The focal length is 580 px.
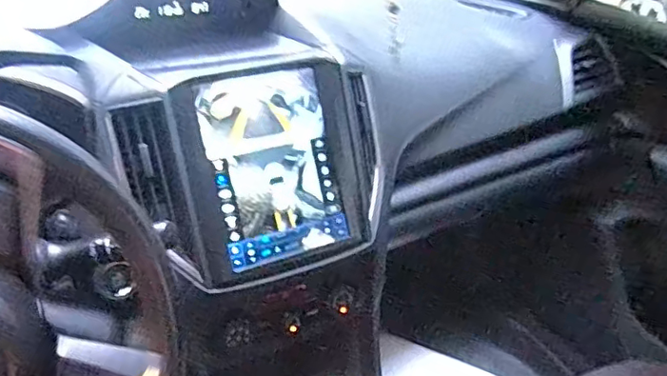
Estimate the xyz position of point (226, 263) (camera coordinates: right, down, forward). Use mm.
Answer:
(-113, 79, 601)

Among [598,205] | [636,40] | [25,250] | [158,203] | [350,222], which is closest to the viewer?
[25,250]

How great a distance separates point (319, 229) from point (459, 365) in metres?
0.784

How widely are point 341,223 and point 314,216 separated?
1.38 inches

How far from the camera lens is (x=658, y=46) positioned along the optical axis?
1.065 metres

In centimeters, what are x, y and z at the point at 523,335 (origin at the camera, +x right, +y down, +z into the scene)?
(39.6, 31.2, 127.5)

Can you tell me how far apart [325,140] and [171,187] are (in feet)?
0.620

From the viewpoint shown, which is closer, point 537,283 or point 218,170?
point 218,170

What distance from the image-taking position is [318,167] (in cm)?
66.5

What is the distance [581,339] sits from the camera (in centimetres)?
119.8

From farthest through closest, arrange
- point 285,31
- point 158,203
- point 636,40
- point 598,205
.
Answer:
1. point 598,205
2. point 636,40
3. point 285,31
4. point 158,203

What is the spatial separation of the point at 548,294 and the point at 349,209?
733 millimetres

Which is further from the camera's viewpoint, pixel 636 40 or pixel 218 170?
pixel 636 40

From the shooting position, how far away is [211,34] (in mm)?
853

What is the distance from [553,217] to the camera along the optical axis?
1.249 metres

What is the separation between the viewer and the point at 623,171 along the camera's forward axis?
1.147m

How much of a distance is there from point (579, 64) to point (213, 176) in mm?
693

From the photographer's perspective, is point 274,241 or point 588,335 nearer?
point 274,241

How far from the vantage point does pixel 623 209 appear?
1151 mm

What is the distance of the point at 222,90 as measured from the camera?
60.8 cm

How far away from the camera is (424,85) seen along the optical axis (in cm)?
81.4

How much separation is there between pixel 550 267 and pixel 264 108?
84.7 cm

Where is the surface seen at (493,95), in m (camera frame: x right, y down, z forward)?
(0.227, -0.133, 0.880)
